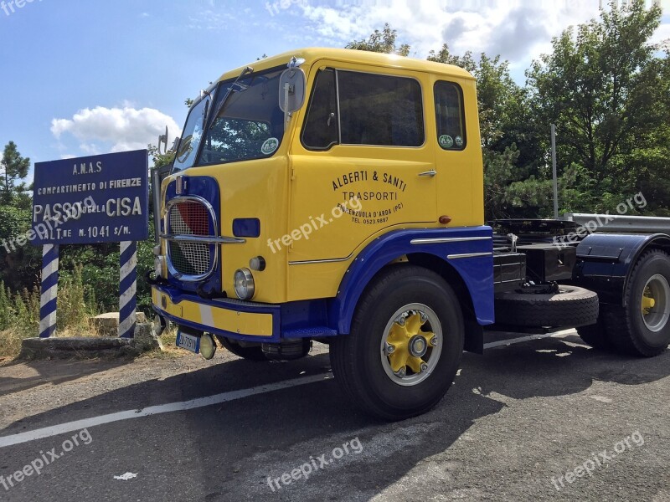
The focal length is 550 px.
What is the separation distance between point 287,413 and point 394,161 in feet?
6.86

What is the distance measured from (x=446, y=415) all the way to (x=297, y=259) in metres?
1.69

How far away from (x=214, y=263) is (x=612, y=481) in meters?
2.86

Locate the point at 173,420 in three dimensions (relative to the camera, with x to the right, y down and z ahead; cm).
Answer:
(-121, 127, 412)

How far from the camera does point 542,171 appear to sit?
19031 mm

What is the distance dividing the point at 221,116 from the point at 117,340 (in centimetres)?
316

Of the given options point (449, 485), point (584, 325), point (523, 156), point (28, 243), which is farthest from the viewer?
point (523, 156)

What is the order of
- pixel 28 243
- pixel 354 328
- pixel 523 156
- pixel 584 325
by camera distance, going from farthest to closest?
1. pixel 523 156
2. pixel 28 243
3. pixel 584 325
4. pixel 354 328

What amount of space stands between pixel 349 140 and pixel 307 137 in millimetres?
337

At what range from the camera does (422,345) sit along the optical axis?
4.09m

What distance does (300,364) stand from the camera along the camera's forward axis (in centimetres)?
564

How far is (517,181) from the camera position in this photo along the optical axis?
15703 millimetres

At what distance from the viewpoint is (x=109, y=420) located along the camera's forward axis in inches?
163

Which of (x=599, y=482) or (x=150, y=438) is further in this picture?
(x=150, y=438)

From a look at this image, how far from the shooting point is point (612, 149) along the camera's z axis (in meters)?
21.4

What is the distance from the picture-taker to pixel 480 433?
12.4 ft

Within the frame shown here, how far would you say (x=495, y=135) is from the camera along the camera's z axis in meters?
17.4

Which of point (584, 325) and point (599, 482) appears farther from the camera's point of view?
point (584, 325)

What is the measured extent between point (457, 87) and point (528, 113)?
742 inches

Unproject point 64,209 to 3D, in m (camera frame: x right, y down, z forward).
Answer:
(-3.32, -0.51, 6.75)

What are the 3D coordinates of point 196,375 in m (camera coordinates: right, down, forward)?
(-1.34, 1.20, 5.32)

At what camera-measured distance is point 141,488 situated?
10.2 ft
